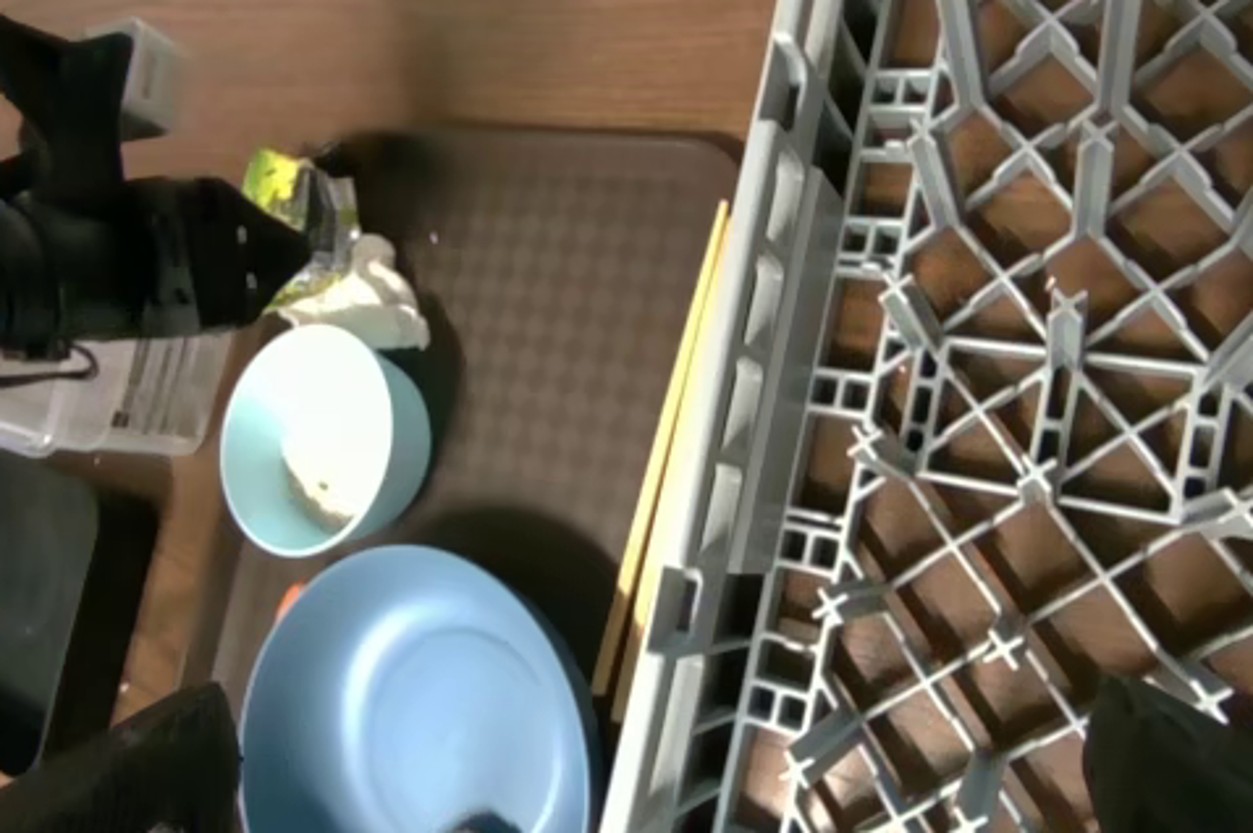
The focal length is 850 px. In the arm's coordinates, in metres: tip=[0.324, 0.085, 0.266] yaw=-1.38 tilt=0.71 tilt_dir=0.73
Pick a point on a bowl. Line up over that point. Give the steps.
Bowl: at (323, 391)
Going straight down, the gripper lands at: (948, 631)
Gap right in the image ≈ -0.317 m
Gap up in the image ≈ 0.120 m
Image right, in the arm's axes = (cos(yaw), sin(yaw)) = (cos(-1.38), sin(-1.38)) = (0.190, -0.982)
Image up, in the arm's axes = (-sin(yaw), cos(yaw)) = (0.982, 0.190)
Move = gap right × image right + gap up × image up = -0.317 × (0.190, -0.982) + 0.120 × (0.982, 0.190) = (0.058, 0.334) m
Target = tip + move = (0.324, 0.085) + (0.058, 0.334) = (0.382, 0.419) m
Distance to move = √(0.058² + 0.334²) = 0.339 m
Lined up before moving (within 0.02 m)? 0.339 ≥ 0.02, so no
